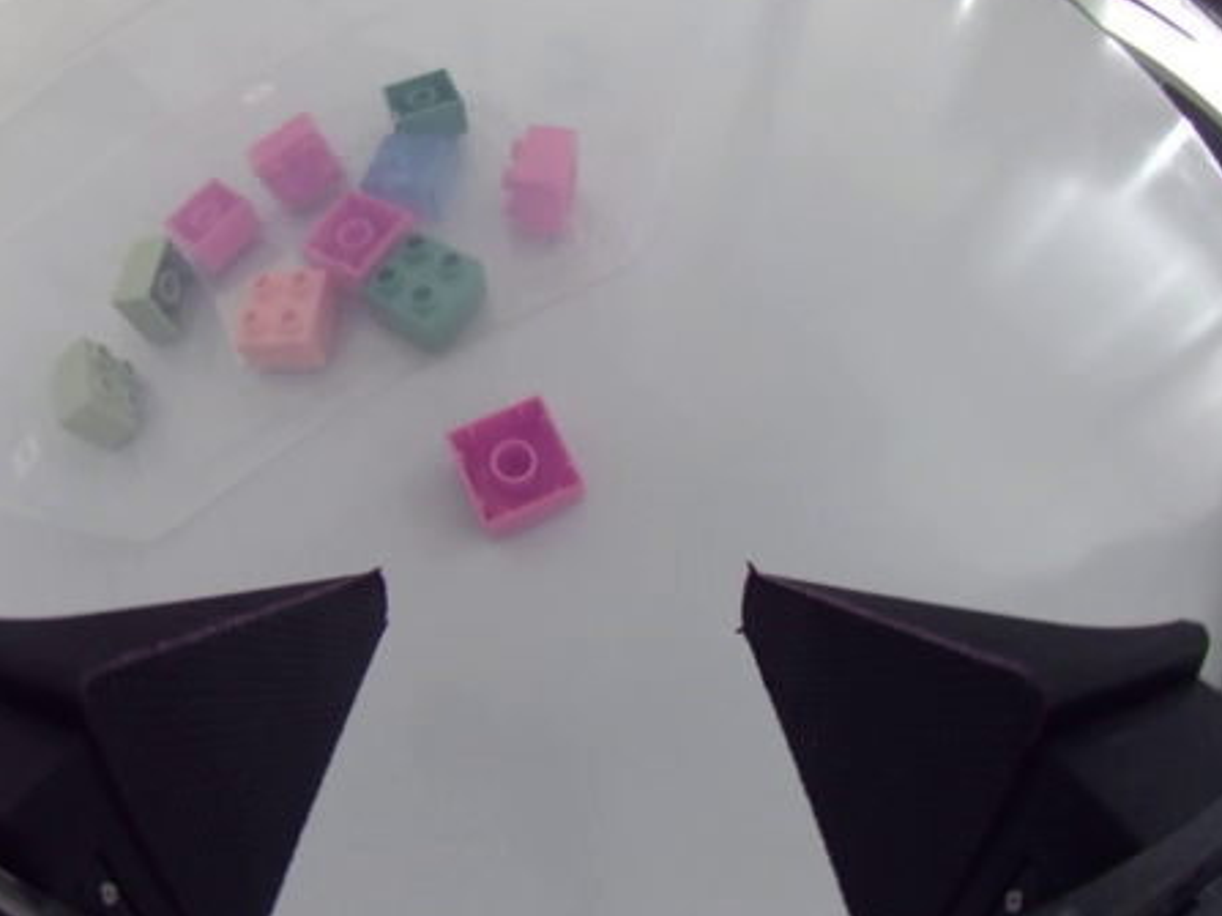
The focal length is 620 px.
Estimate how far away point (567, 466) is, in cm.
18.0
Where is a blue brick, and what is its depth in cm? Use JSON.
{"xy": [414, 168], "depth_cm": 22.8}
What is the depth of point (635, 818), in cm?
15.9
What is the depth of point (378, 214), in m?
0.217
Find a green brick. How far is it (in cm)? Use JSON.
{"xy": [427, 280], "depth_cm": 20.5}
